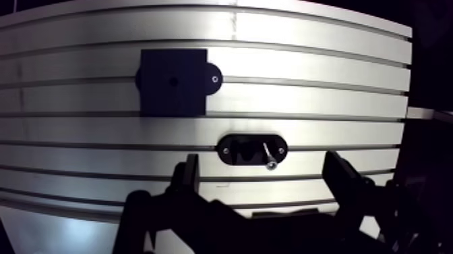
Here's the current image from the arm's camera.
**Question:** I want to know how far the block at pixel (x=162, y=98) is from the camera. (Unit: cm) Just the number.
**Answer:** 28.4

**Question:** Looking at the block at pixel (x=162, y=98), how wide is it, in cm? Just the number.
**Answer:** 7.1

